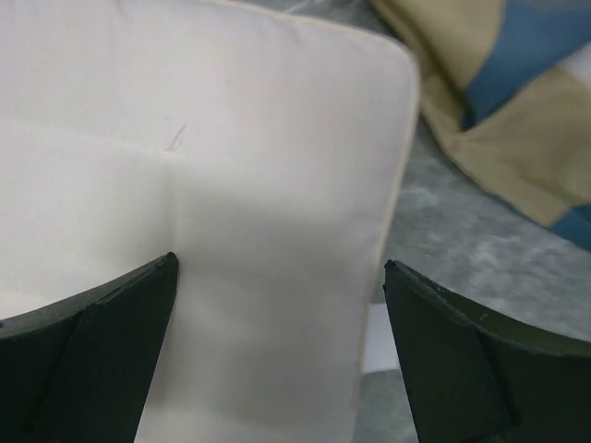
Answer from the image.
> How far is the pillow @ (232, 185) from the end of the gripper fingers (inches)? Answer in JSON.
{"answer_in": 1.6}
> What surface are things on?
They are on a mottled grey surface.
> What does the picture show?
A close-up of a pale, soft-looking object with a seam between two dark gripper fingers, with a tan and blue patterned cloth nearby on a grey surface.
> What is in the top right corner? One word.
Cloth
